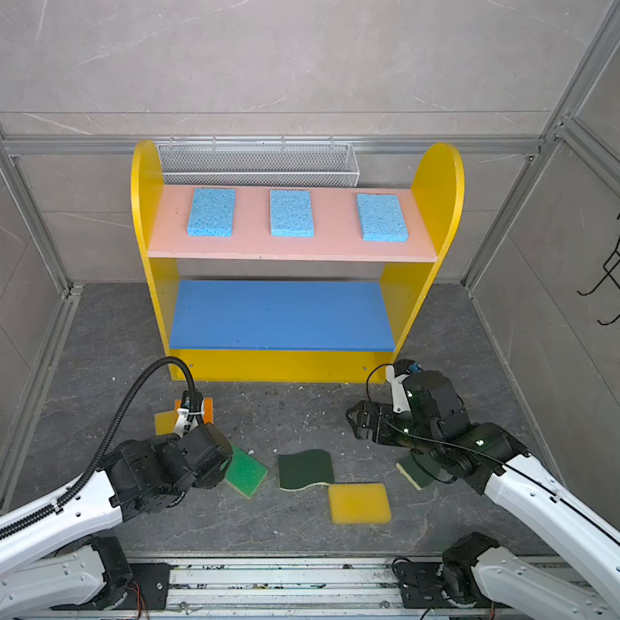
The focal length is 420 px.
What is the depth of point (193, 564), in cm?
78.7
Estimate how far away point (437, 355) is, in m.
1.079
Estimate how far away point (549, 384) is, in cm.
97.2
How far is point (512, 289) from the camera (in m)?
1.085
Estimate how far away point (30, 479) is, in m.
0.878
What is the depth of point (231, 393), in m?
1.004
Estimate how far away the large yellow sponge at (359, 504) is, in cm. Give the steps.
Edge pixels: (328, 504), (390, 504)
True size ≈ 12.0 cm
Size in the image = 390 − 328 = 62 px
Depth = focal length × true size / size in the image = 420 × 12.0 / 62 = 81.3 cm
